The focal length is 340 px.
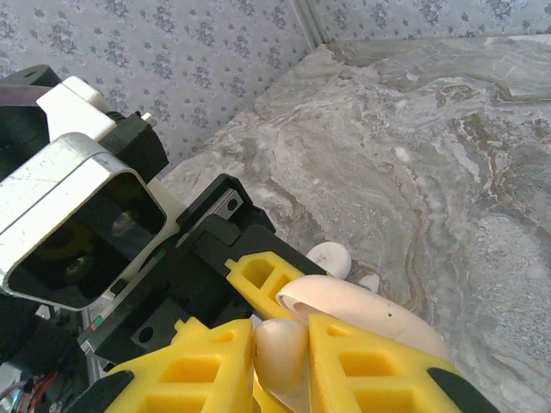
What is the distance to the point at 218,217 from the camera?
149 millimetres

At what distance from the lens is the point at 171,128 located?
2.394 ft

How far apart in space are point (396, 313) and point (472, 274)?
226 millimetres

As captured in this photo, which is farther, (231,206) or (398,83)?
(398,83)

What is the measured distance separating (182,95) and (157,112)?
6.5 centimetres

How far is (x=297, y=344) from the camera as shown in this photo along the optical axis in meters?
0.084

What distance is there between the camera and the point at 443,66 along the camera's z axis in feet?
1.605

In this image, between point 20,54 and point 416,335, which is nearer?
point 416,335

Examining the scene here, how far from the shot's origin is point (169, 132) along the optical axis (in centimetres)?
72.9

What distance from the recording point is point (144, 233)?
0.116 meters

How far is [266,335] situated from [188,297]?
0.075m

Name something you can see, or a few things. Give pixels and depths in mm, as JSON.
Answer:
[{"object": "tiny white earbud", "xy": [329, 256], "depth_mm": 333}]

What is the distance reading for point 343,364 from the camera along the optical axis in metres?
0.070

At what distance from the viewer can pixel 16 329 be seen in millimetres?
393

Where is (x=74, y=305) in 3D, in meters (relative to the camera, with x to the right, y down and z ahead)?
(-0.066, 0.032, 0.109)

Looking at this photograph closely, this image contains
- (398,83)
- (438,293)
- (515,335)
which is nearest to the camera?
(515,335)

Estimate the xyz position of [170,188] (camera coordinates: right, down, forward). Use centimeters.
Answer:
(-20.7, -3.3, 65.3)

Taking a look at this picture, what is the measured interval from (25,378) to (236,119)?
56.0 cm
